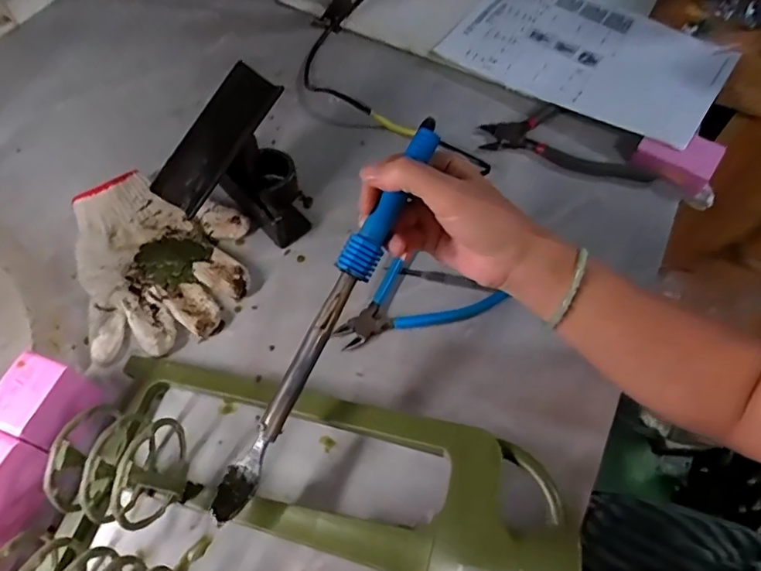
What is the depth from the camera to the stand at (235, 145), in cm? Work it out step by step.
Opposite edges: (273, 83), (189, 215)
True span across the line of sight ≈ 13.8 cm
Span in the image = √((273 - 189)² + (215 - 83)²) = 156 px
Focal length ≈ 550 px
Distance from the camera = focal length × true span / span in the image = 550 × 13.8 / 156 = 48.7 cm
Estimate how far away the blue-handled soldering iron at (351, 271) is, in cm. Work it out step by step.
Opposite edges: (431, 117), (220, 523)
True span across the line of sight ≈ 30.4 cm
Span in the image = √((431 - 220)² + (523 - 117)²) = 458 px
Distance from the camera = focal length × true span / span in the image = 550 × 30.4 / 458 = 36.5 cm
